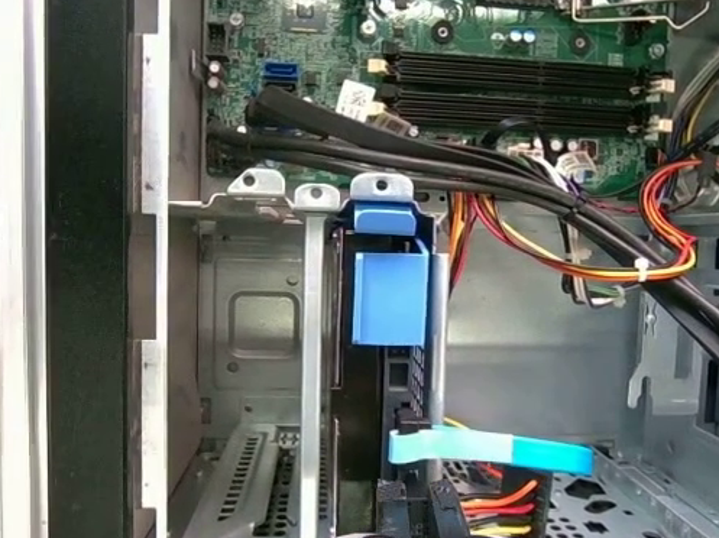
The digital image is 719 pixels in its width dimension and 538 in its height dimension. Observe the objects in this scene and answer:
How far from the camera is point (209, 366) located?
31.2 cm

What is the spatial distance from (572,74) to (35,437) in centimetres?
34.8

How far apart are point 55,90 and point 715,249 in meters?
0.28

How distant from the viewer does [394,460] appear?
0.499ft

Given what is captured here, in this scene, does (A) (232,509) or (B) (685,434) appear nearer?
(A) (232,509)

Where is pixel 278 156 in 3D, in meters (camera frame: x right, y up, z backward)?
(-0.034, 0.047, -0.241)

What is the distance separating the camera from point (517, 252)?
32.6cm

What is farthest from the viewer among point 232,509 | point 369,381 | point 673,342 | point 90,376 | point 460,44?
point 460,44

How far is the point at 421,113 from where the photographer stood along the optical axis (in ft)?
0.96

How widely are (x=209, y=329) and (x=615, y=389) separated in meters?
0.24

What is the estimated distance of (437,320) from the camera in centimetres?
17.1

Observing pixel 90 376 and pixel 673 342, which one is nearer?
pixel 90 376

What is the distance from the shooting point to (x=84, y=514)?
0.14m

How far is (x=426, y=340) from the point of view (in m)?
0.17

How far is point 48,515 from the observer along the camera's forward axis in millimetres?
141

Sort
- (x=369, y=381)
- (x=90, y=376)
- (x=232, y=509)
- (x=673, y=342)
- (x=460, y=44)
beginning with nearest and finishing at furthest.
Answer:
(x=90, y=376) → (x=369, y=381) → (x=232, y=509) → (x=673, y=342) → (x=460, y=44)

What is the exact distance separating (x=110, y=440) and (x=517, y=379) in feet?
0.80

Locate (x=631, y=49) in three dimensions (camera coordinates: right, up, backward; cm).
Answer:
(14.8, 11.9, -30.4)

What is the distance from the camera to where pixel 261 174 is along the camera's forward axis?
6.17 inches

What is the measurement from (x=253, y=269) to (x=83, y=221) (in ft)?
0.57

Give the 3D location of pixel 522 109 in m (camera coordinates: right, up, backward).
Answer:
(0.086, 0.084, -0.298)

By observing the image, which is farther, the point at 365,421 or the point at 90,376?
the point at 365,421
